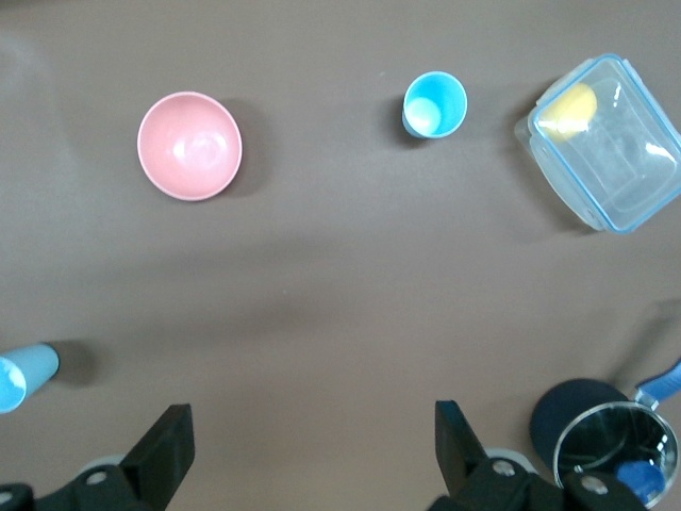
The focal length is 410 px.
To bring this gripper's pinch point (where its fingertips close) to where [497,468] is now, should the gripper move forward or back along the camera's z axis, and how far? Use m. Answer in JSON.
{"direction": "back", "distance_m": 0.060}

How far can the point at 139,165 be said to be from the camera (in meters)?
0.582

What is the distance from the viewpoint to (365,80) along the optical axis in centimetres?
56.6

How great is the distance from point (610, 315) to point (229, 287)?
0.573 meters

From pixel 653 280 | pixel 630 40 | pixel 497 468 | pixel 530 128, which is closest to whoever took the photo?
pixel 497 468

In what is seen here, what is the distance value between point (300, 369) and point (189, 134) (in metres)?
0.375

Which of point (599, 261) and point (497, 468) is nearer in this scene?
point (497, 468)

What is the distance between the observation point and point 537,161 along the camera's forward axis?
1.744 feet

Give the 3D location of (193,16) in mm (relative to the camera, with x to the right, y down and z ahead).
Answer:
(-203, -326, 553)

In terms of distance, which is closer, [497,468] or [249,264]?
[497,468]

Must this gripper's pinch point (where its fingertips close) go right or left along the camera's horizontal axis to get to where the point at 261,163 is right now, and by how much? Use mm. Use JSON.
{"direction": "left", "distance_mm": 105}

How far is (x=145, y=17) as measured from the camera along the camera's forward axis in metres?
0.553

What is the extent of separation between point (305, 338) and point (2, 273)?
45.8 centimetres

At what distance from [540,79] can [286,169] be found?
374 millimetres

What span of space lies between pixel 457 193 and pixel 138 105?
46.4 centimetres

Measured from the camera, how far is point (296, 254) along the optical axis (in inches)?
23.69

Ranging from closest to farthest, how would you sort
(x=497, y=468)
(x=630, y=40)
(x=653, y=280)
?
(x=497, y=468) < (x=630, y=40) < (x=653, y=280)

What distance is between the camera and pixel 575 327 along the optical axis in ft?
2.029

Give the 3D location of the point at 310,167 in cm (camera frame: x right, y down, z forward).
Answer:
(-4.6, -12.7, 58.3)

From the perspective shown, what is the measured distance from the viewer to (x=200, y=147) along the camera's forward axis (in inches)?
22.31

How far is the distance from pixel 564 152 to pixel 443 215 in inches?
6.78

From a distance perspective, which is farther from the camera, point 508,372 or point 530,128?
point 508,372

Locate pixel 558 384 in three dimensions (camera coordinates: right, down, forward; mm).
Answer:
(332, 197, 631)

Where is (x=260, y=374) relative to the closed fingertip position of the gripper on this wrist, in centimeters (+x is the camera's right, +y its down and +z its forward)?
(-11.5, 11.9, 46.4)

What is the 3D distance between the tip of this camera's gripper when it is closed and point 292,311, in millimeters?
455

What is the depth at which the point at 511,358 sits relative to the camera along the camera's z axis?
626mm

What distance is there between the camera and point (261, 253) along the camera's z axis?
60.1 cm
